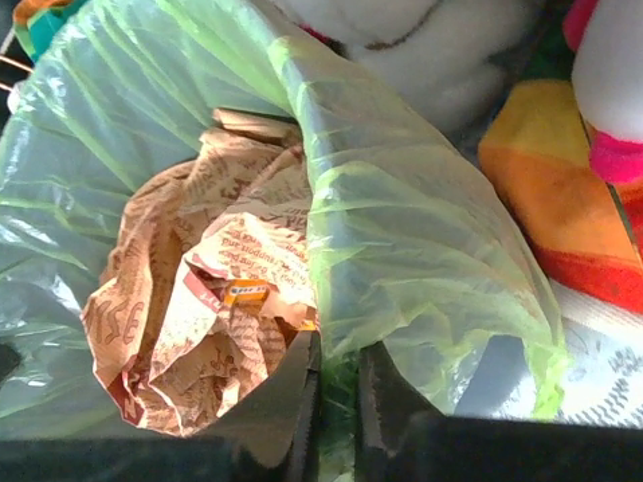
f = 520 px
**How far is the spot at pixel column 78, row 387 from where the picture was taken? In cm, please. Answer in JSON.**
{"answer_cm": 28.8}

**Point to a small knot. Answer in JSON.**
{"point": null}

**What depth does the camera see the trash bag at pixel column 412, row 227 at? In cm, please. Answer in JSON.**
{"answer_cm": 15.3}

